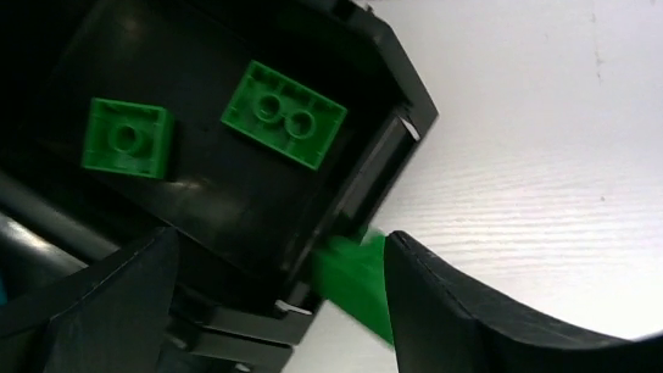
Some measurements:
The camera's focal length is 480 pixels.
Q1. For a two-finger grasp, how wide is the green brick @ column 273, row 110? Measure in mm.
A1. around 31 mm

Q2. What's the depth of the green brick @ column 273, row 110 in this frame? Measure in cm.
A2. around 21.4 cm

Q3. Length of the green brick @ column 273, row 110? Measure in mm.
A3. around 49 mm

